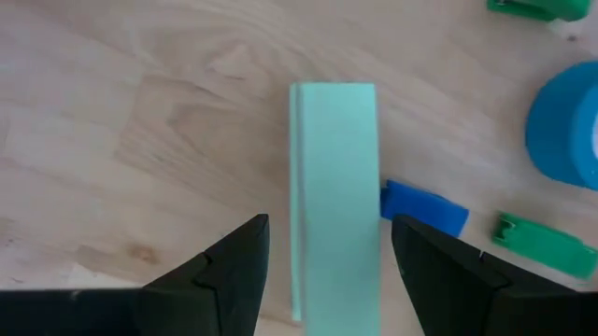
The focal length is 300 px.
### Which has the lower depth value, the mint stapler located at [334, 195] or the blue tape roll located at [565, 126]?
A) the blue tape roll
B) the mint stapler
B

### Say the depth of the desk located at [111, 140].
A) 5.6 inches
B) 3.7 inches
A

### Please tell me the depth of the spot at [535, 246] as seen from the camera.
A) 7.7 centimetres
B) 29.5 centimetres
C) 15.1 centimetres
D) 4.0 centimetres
C

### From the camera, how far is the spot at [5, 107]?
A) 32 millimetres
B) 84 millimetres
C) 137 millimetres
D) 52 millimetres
C

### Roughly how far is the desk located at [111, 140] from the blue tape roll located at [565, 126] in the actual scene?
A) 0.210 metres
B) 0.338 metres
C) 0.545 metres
A

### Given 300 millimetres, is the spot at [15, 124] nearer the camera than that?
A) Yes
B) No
A

